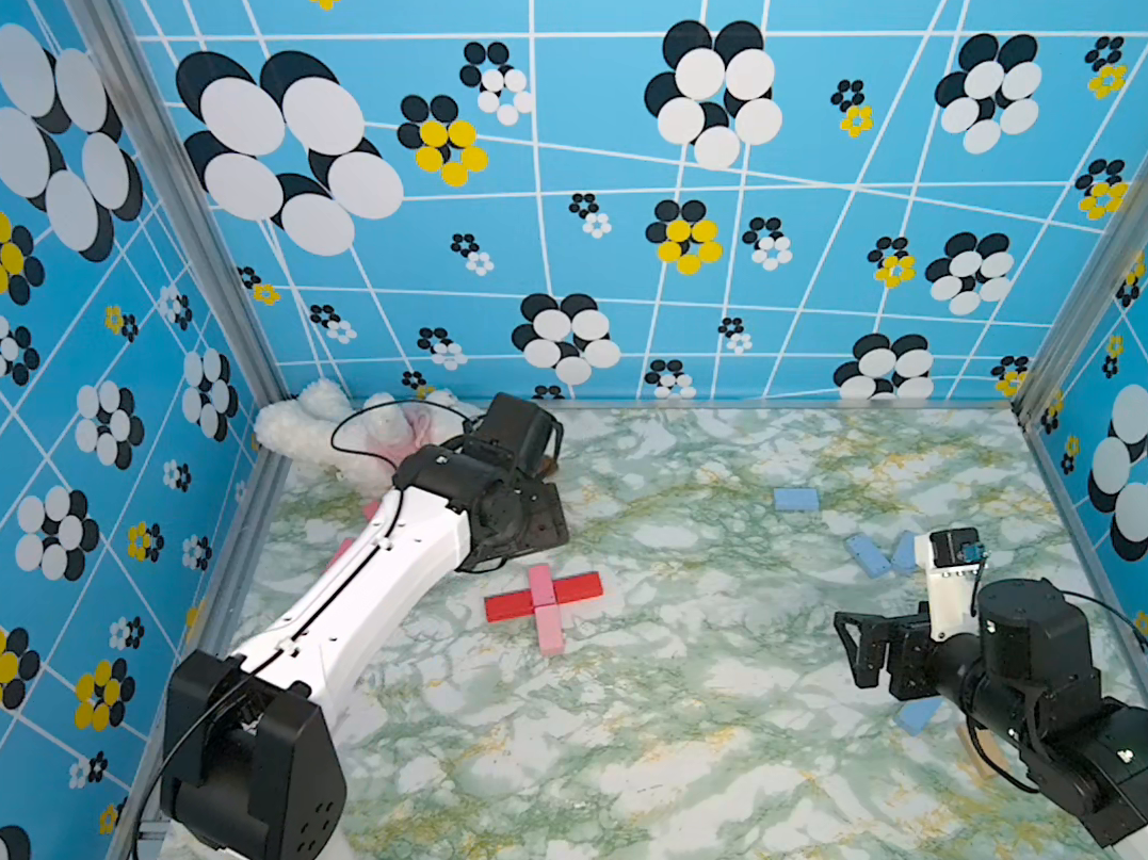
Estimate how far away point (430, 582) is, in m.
0.562
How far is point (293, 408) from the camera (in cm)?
107.2
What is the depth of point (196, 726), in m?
0.433
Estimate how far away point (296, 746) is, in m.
0.429
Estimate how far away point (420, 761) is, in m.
0.883
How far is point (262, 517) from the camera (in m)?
1.119
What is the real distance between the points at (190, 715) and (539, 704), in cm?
51.6
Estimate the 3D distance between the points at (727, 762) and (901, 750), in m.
0.197
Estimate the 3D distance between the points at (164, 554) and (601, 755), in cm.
58.6
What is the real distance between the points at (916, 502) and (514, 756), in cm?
64.9
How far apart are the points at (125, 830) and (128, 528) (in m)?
0.340
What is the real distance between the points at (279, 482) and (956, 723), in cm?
95.8
